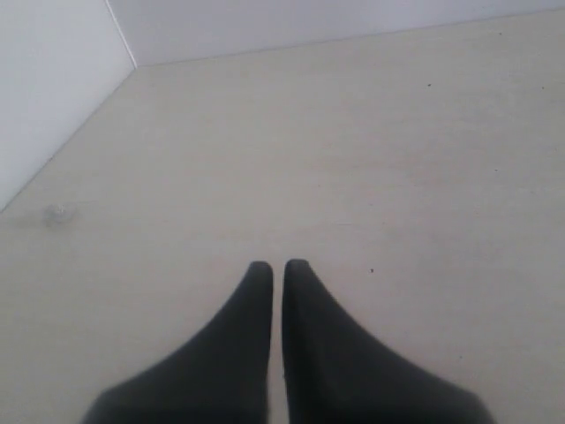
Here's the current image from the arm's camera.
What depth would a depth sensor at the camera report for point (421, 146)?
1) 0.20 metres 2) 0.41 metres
2) 0.41 metres
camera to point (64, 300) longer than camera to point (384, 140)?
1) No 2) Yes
1) No
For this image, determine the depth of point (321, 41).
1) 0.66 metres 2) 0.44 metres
1) 0.66 metres
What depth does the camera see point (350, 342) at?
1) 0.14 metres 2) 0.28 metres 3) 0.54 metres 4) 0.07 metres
4) 0.07 metres
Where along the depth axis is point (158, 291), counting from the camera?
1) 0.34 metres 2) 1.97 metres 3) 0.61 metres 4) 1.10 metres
1) 0.34 metres
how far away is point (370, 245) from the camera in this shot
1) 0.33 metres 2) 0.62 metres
1) 0.33 metres
